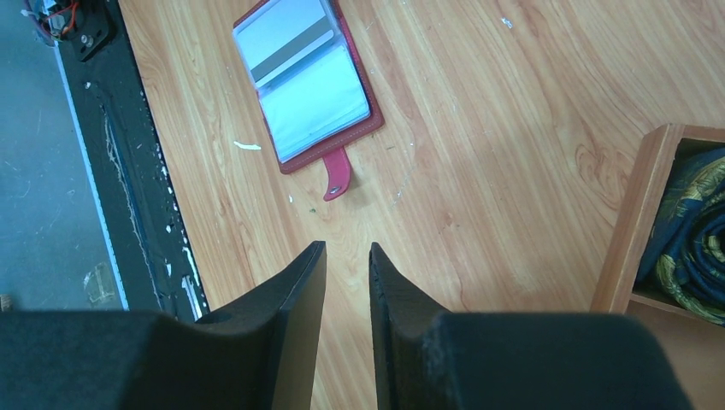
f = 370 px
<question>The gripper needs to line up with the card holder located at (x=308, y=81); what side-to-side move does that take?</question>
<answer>Left: 1.5in.</answer>
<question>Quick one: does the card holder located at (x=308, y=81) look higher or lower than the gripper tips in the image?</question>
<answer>Higher.</answer>
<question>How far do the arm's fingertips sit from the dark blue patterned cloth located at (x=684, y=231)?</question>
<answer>6.3in.</answer>
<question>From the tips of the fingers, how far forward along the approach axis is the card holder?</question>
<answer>7.7in.</answer>
